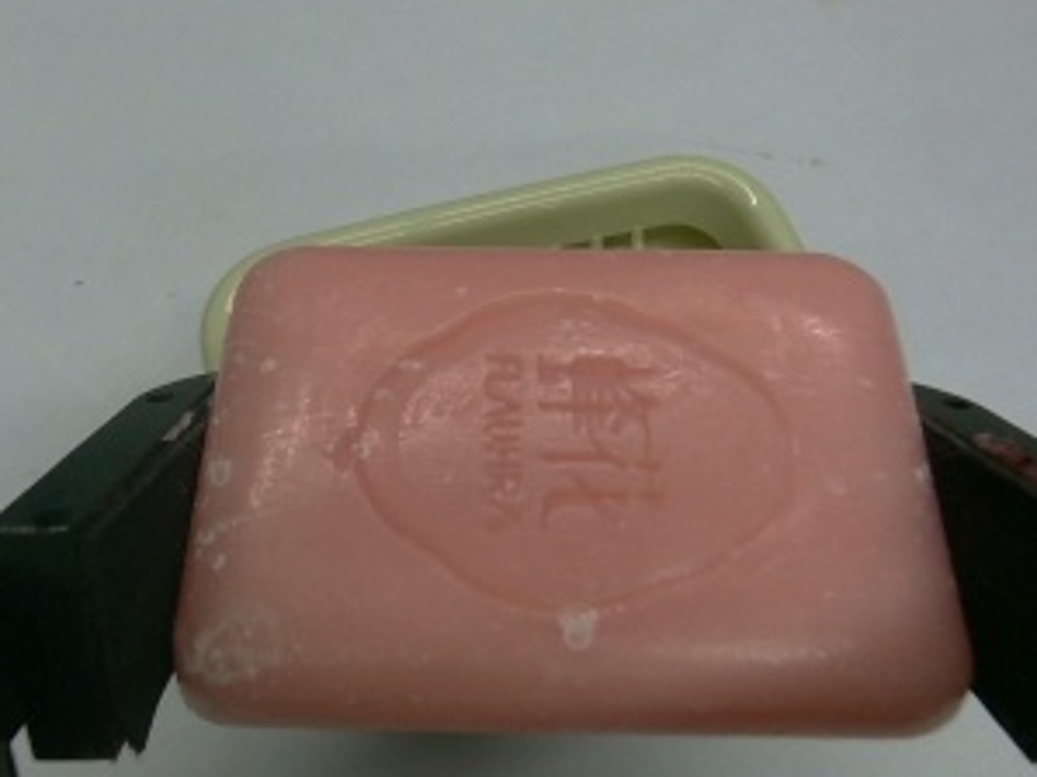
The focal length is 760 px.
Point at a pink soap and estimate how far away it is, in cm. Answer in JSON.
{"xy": [567, 518], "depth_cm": 6.4}
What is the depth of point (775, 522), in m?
0.064
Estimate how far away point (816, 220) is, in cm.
19.6
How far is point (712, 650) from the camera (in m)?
0.060
